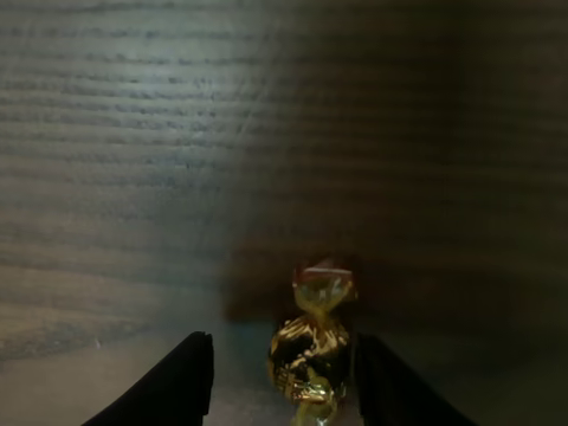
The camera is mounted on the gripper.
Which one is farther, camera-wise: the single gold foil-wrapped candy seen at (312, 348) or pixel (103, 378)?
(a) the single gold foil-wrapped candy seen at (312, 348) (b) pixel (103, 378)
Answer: b
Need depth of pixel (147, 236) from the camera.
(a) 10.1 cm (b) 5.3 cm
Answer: a
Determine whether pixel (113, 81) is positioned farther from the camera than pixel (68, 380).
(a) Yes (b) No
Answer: b
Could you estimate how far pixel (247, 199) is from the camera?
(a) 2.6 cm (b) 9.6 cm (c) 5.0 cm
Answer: b
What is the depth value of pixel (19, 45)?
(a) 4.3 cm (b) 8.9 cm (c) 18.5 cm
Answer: b
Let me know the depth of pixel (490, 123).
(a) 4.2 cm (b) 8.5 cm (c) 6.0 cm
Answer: b
